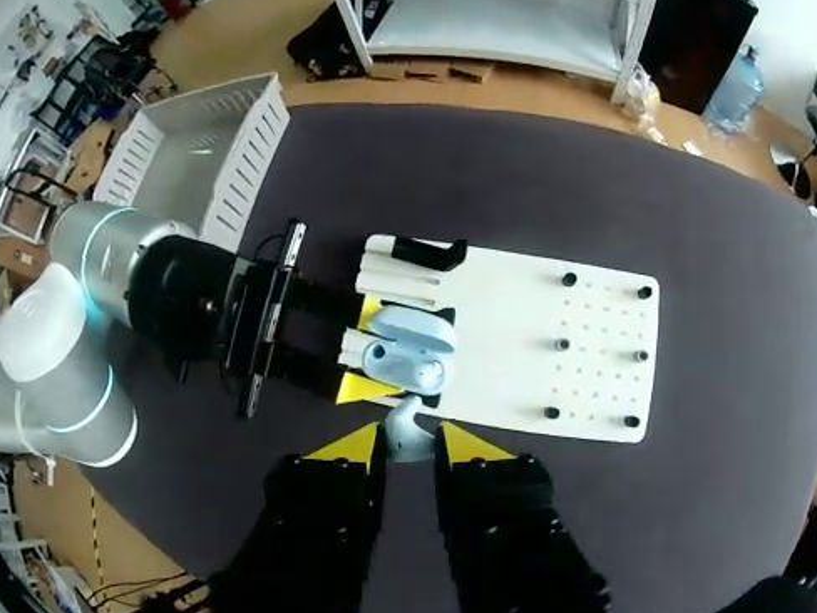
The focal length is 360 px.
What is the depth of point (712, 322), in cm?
27.9
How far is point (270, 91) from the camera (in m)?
0.354
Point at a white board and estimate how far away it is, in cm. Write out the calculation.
Pixel: (511, 298)
Opposite edges: (492, 425), (516, 254)
Apparent size = √((516 - 492)² + (425 - 254)²) = 173 px
True size ≈ 15.7 cm
Distance = focal length × true size / apparent size = 360 × 15.7 / 173 = 32.7 cm
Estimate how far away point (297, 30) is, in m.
1.650
